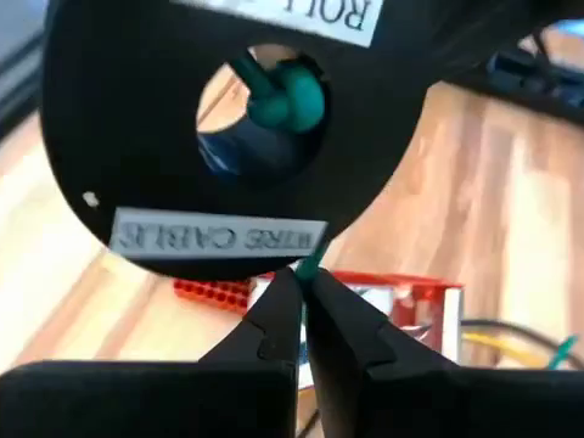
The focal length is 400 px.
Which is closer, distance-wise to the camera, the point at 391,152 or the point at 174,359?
the point at 391,152

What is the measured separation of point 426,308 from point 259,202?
20.0 centimetres

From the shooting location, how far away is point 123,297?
26.9 cm

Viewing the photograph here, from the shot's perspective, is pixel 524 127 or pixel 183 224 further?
pixel 524 127

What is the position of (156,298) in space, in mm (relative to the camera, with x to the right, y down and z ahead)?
(-97, 57, 272)

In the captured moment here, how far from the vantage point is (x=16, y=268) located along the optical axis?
269 millimetres

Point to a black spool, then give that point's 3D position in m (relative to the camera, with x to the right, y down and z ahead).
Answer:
(172, 134), at (-0.019, -0.013, 0.060)

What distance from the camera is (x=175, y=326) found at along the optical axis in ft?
0.866

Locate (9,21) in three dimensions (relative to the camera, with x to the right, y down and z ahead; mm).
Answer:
(-317, -222, 415)

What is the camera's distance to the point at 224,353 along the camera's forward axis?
6.1cm

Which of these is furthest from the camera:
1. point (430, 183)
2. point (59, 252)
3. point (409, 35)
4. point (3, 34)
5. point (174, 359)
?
point (3, 34)

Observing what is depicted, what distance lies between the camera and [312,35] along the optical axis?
0.062 metres

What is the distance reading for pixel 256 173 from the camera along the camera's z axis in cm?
7.3

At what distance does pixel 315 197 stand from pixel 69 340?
24.5 cm

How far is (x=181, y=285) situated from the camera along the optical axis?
275 mm

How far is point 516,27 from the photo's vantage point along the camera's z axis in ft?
0.322

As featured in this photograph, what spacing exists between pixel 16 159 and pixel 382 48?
0.352 metres

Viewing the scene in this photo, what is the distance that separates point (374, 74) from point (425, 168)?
31.5cm

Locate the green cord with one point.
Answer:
[315,257]
